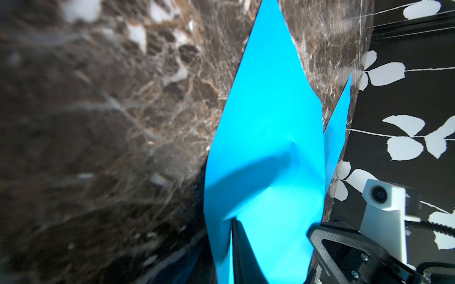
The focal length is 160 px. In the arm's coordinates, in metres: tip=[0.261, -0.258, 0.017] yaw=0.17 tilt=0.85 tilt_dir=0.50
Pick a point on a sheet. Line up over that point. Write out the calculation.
Sheet: pixel (266, 122)
Where the gripper would land: (223, 228)
Offset right in the picture ≈ 0.038 m
Offset up in the picture ≈ 0.055 m
Picture right, in the arm's axes = (cos(yaw), sin(yaw)) = (cos(0.17), sin(0.17)) = (0.986, 0.169)
Picture up, in the arm's axes = (-sin(yaw), cos(yaw)) = (-0.169, 0.986)
Move = offset right × picture right + offset up × picture up = 0.038 × (0.986, 0.169) + 0.055 × (-0.169, 0.986) = (0.028, 0.061) m
Target = tip + move = (0.261, -0.258) + (0.028, 0.061) = (0.289, -0.197) m
Length of the move = √(0.028² + 0.061²) = 0.067 m
Lined up to begin with (within 0.02 m)? 0.067 ≥ 0.02, so no
